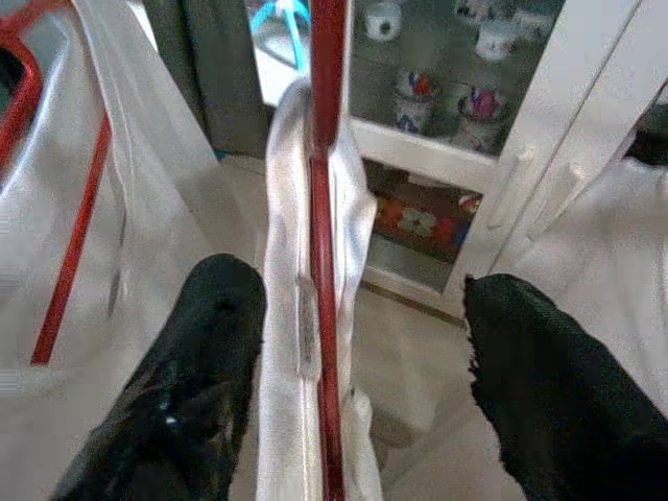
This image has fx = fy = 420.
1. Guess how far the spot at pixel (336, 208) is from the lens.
approximately 18.9 cm
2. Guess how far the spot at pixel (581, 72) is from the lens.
approximately 45.2 cm
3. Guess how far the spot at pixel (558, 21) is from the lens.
approximately 42.8 cm
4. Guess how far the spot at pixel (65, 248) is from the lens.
approximately 21.1 cm
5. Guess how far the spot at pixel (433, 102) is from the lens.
approximately 71.1 cm
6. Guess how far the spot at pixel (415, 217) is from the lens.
approximately 98.5 cm
